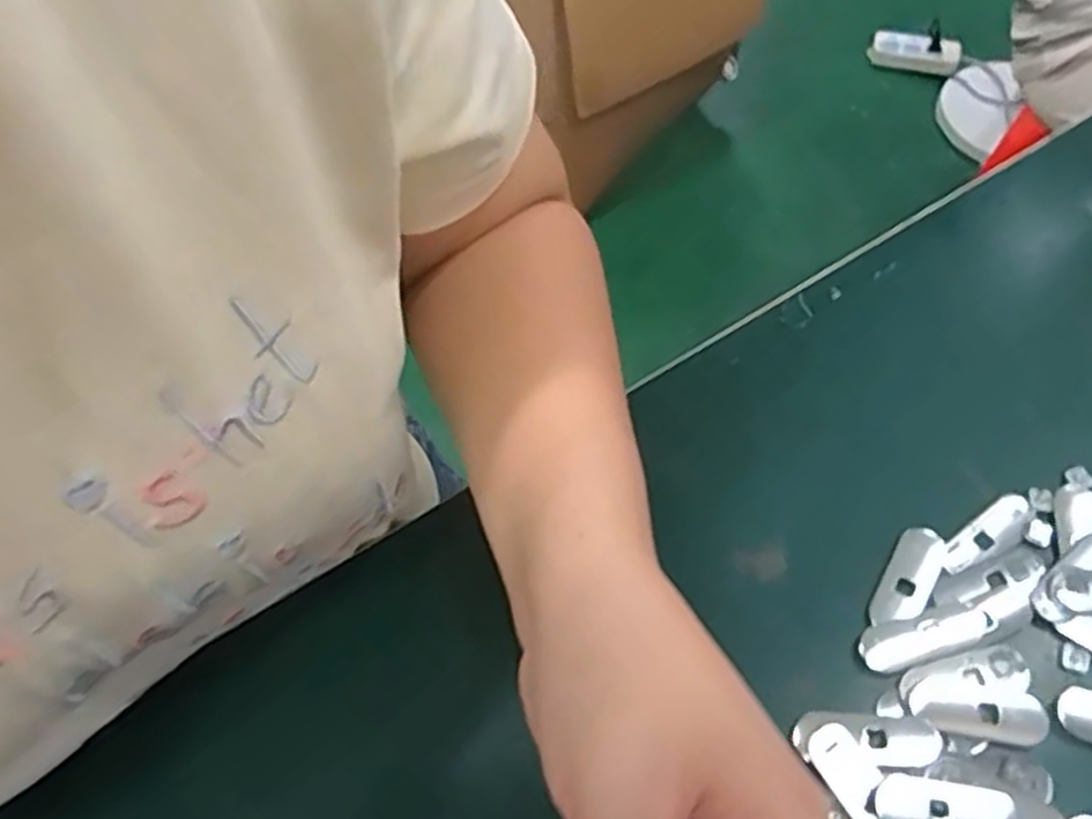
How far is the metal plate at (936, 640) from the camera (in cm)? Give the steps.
Edges: (859, 656), (996, 621)
Physical size ≈ 5.5 cm
Size in pixels = √((996 − 859)² + (656 − 621)²) = 141 px
Focal length ≈ 840 px
Distance = focal length × physical size / size in pixels = 840 × 5.5 / 141 = 32.8 cm
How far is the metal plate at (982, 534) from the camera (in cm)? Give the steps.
Edges: (945, 571), (1030, 503)
Physical size ≈ 4.5 cm
Size in pixels = √((1030 − 945)² + (571 − 503)²) = 109 px
Distance = focal length × physical size / size in pixels = 840 × 4.5 / 109 = 34.7 cm
